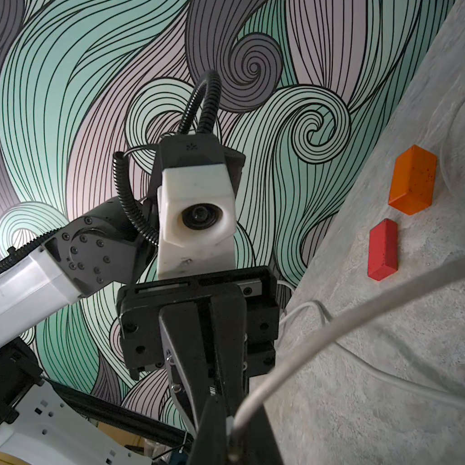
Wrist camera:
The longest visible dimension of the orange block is 6.7 centimetres.
